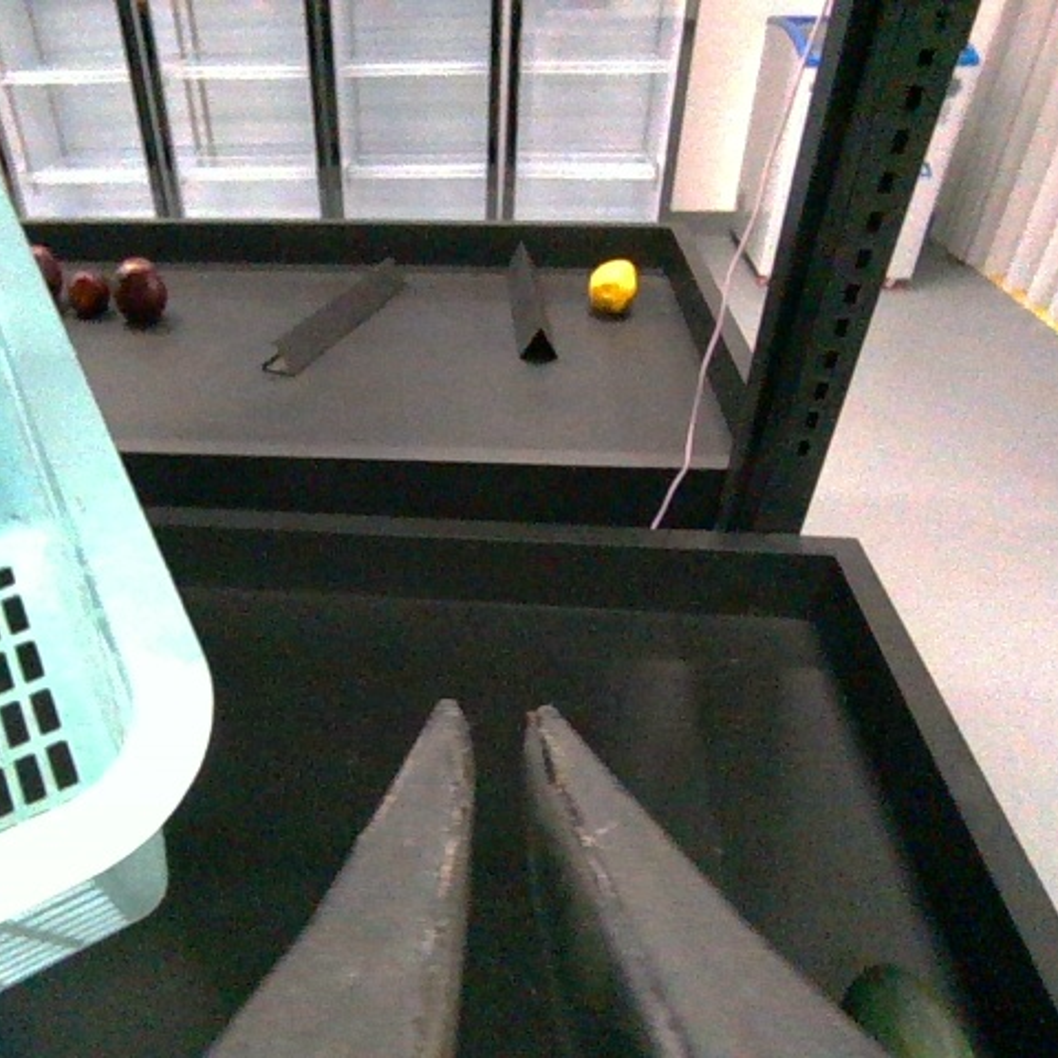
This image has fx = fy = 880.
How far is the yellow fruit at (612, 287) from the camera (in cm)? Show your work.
Actual span ≈ 8.7 cm
Edge pixels: (612, 258), (612, 318)
Apparent span = 318 - 258 = 60 px
Distance from the camera = focal length · actual span / apparent span = 880 · 8.7 / 60 = 127.6 cm
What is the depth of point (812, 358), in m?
0.648
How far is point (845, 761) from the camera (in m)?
0.625
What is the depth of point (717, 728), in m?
0.650
